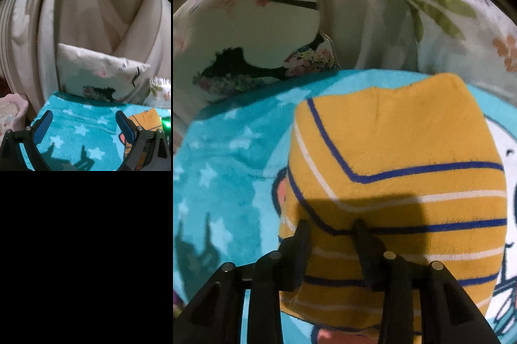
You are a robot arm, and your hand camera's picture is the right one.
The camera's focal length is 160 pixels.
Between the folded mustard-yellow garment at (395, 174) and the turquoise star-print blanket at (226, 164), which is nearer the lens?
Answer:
The folded mustard-yellow garment is closer to the camera.
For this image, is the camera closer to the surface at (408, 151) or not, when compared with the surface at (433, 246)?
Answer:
Nope
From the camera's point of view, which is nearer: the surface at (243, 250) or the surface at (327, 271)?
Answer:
The surface at (327, 271) is closest.
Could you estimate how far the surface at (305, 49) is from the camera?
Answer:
Approximately 191 mm.
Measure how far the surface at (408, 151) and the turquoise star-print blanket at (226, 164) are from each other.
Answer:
It comes to 248 mm.
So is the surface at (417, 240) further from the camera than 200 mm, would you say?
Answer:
Nope
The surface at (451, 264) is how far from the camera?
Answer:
Roughly 73 mm.
